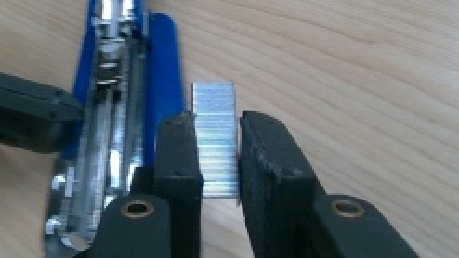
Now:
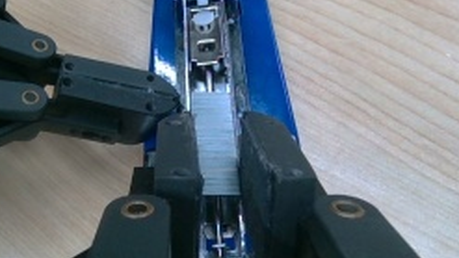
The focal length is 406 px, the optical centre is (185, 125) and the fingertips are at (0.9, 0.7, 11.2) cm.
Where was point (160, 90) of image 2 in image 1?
[66, 102]
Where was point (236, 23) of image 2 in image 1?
[141, 53]
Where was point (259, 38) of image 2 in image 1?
[165, 68]
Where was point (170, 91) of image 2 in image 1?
[74, 104]
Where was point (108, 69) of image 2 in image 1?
[20, 83]
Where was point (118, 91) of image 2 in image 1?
[25, 100]
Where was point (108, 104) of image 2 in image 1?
[16, 110]
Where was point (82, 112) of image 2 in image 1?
out of view
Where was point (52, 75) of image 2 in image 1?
out of view
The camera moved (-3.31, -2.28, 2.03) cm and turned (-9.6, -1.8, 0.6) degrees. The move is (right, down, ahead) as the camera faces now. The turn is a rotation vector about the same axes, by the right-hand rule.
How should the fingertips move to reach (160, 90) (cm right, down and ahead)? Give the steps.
Same point in image 1: (66, 102)
Lens distortion: small
With the camera's turn undone = (66, 102) rotated by (9.6, 1.8, -0.6) degrees = (77, 34)
Parallax in x = 77 - 160 = -83 px
Pixels from centre = 77 - 185 = -108 px
Depth = (focal length * move right - pixels from centre * move ahead) / parallax = (406 * (-3.31) - (-108) * 2.03) / (-83) = (-1343.86 - (-219.24)) / (-83) = -1124.62 / (-83) = 13.5 cm
Right of the camera = (x - centre x) * depth / focal length = (160 - 185) * 13.5 / 406 = -0.8 cm
Down from the camera = (y - centre y) * depth / focal length = (90 - 125) * 13.5 / 406 = -1.2 cm
From the fingertips = (right, down, depth) - fingertips = (-0.8, -1.2, 13.5) - (0.9, 0.7, 11.2) = (-1.7, -1.9, 2.3) cm
Between the fingers? no
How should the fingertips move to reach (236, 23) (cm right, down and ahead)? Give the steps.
Same point in image 1: (141, 53)
Lens distortion: small
With the camera's turn undone = (141, 53) rotated by (9.6, 1.8, -0.6) degrees = (151, -19)
Parallax in x = 151 - 236 = -85 px
Pixels from centre = 151 - 185 = -34 px
Depth = (focal length * move right - pixels from centre * move ahead) / parallax = (406 * (-3.31) - (-34) * 2.03) / (-85) = (-1343.86 - (-69.02)) / (-85) = -1274.84 / (-85) = 15.0 cm
Right of the camera = (x - centre x) * depth / focal length = (236 - 185) * 15.0 / 406 = 1.9 cm
Down from the camera = (y - centre y) * depth / focal length = (23 - 125) * 15.0 / 406 = -3.8 cm
From the fingertips = (right, down, depth) - fingertips = (1.9, -3.8, 15.0) - (0.9, 0.7, 11.2) = (1.0, -4.5, 3.8) cm
Between the fingers? no
